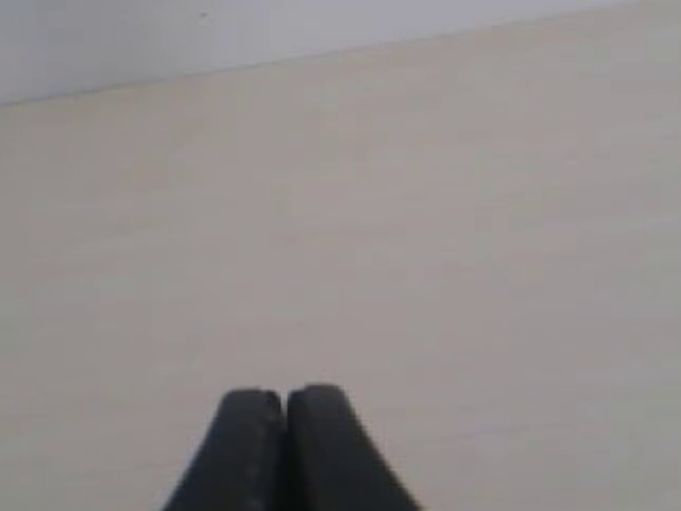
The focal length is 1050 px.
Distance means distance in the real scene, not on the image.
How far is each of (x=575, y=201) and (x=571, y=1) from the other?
0.223m

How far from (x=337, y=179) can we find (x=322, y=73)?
0.146 meters

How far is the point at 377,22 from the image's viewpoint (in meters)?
0.699

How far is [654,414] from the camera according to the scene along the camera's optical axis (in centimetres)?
39.7

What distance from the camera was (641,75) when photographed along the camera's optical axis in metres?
0.617

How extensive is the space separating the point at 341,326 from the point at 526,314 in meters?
0.079

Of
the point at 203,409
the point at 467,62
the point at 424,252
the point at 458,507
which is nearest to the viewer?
the point at 458,507

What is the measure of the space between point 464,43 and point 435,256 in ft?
0.803

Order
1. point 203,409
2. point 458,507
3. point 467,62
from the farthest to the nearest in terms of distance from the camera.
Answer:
point 467,62 → point 203,409 → point 458,507

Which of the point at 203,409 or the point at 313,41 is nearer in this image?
the point at 203,409

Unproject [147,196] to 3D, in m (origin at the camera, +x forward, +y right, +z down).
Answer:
(0.597, -0.111, -0.034)

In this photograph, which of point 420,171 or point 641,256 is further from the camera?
point 420,171

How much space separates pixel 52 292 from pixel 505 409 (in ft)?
0.800

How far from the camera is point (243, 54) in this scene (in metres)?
0.716

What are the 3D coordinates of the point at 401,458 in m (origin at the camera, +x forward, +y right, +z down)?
(0.396, 0.022, 0.074)

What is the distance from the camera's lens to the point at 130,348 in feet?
1.573

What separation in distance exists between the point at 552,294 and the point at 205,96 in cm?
32.4

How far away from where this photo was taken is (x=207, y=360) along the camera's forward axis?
463 millimetres

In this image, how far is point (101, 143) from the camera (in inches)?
26.27

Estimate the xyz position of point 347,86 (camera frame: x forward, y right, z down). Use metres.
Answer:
(0.675, 0.005, -0.110)

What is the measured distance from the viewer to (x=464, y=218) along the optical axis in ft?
1.712

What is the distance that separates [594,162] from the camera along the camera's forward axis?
0.545 m

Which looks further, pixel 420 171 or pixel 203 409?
pixel 420 171
